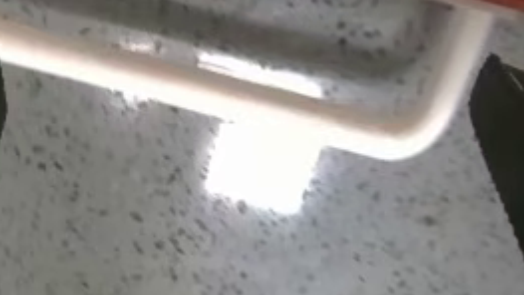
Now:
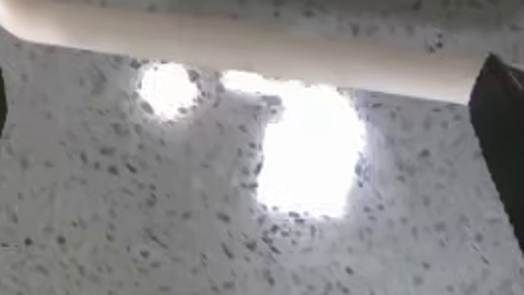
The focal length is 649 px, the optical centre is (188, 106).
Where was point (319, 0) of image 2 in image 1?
[234, 39]
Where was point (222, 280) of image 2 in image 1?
[131, 272]
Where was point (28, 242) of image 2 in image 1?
out of view
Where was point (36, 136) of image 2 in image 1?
out of view
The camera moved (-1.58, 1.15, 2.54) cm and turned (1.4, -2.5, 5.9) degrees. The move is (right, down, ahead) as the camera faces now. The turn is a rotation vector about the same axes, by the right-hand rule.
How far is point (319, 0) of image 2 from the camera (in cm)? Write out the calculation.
In image 1: (234, 39)
Lens distortion: small
Corrected for the turn = (234, 39) rotated by (-1.4, 2.5, -5.9) degrees = (256, 49)
Parallax in x = 256 - 319 = -63 px
Pixels from centre = 256 - 188 = 68 px
Depth = (focal length * move right - pixels from centre * move ahead) / parallax = (649 * (-1.58) - 68 * 2.54) / (-63) = (-1025.42 - 172.72) / (-63) = -1198.14 / (-63) = 19.0 cm
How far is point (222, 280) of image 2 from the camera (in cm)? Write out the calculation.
In image 1: (131, 272)
Lens distortion: small
Corrected for the turn = (131, 272) rotated by (-1.4, 2.5, -5.9) degrees = (177, 292)
Parallax in x = 177 - 222 = -45 px
Pixels from centre = 177 - 188 = -11 px
Depth = (focal length * move right - pixels from centre * move ahead) / parallax = (649 * (-1.58) - (-11) * 2.54) / (-45) = (-1025.42 - (-27.94)) / (-45) = -997.48 / (-45) = 22.2 cm
